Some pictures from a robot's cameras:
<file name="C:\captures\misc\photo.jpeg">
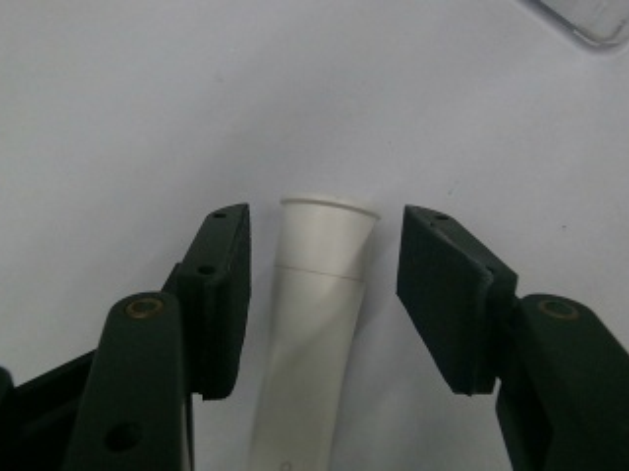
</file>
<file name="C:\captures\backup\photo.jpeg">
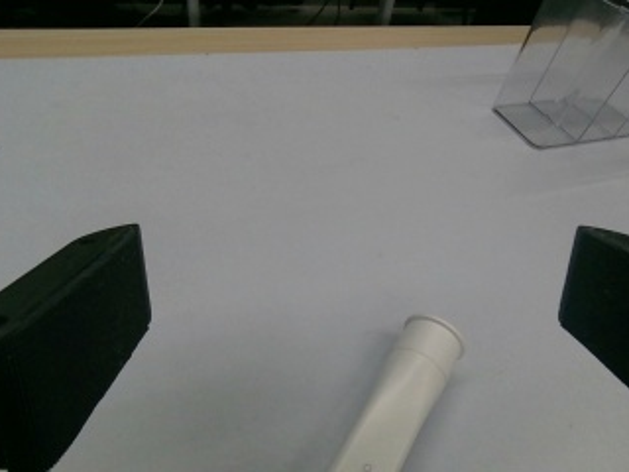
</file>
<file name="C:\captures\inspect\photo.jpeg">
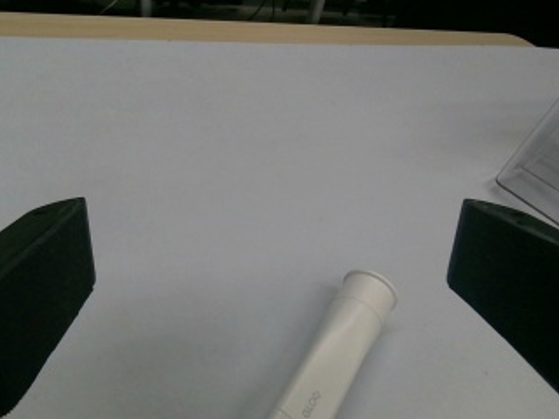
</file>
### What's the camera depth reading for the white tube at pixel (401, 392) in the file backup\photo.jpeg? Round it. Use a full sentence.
The photo places the white tube at pixel (401, 392) in the file backup\photo.jpeg at a depth of 16 centimeters.

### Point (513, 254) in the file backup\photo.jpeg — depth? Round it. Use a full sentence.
Looking through the camera, point (513, 254) in the file backup\photo.jpeg is about 24 centimeters away.

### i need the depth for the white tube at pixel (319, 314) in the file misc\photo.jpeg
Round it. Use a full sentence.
The range from the camera to the white tube at pixel (319, 314) in the file misc\photo.jpeg is 9 centimeters.

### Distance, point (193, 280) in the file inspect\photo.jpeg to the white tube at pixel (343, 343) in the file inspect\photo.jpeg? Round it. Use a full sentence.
The 3D distance between point (193, 280) in the file inspect\photo.jpeg and the white tube at pixel (343, 343) in the file inspect\photo.jpeg comes to 8 centimeters.

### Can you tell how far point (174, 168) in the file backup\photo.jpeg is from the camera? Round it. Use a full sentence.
Relative to the camera, point (174, 168) in the file backup\photo.jpeg sits at a depth of 25 centimeters.

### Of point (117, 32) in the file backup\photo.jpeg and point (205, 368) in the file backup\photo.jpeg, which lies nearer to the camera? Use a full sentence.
For point (117, 32) in the file backup\photo.jpeg versus point (205, 368) in the file backup\photo.jpeg, closer to the camera is point (205, 368) in the file backup\photo.jpeg.

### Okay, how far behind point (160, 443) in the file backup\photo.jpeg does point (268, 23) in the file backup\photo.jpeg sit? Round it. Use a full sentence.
How much farther point (268, 23) in the file backup\photo.jpeg is than point (160, 443) in the file backup\photo.jpeg from the camera: 169 centimeters.

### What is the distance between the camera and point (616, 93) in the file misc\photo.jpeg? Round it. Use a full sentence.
Relative to the camera, point (616, 93) in the file misc\photo.jpeg sits at a depth of 13 centimeters.

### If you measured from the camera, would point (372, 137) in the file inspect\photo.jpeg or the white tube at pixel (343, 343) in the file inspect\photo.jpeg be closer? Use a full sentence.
In the depth comparison of point (372, 137) in the file inspect\photo.jpeg and the white tube at pixel (343, 343) in the file inspect\photo.jpeg, the closer one is the white tube at pixel (343, 343) in the file inspect\photo.jpeg.

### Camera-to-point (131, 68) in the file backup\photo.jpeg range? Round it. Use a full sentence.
Measured from the camera, point (131, 68) in the file backup\photo.jpeg is 32 centimeters away.

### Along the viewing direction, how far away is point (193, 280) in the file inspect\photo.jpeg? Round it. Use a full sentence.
The camera sees point (193, 280) in the file inspect\photo.jpeg at a depth of 19 centimeters.

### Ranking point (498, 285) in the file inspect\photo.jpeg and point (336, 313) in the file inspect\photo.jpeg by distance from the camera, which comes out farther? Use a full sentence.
Measured from the camera, the farther of point (498, 285) in the file inspect\photo.jpeg and point (336, 313) in the file inspect\photo.jpeg is point (336, 313) in the file inspect\photo.jpeg.

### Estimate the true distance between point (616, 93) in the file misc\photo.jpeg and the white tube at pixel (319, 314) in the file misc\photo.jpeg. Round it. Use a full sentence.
A straight line from point (616, 93) in the file misc\photo.jpeg to the white tube at pixel (319, 314) in the file misc\photo.jpeg would be 11 centimeters long.

